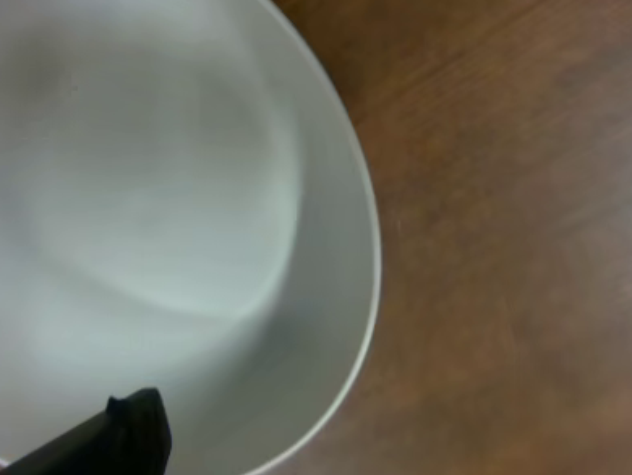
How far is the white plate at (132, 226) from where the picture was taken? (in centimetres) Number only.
21.7

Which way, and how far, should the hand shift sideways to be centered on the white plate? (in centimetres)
left by 11.0

